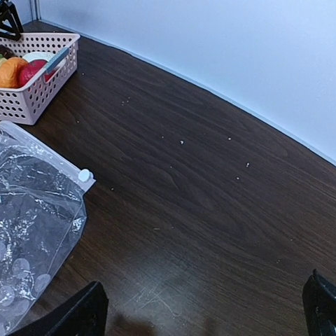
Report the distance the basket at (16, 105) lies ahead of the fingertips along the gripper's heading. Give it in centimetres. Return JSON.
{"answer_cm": 24.2}
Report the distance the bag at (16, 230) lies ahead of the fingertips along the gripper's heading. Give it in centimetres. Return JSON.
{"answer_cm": 11.6}
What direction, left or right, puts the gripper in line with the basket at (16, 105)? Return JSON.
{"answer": "left"}
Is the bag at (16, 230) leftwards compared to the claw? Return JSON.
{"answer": true}
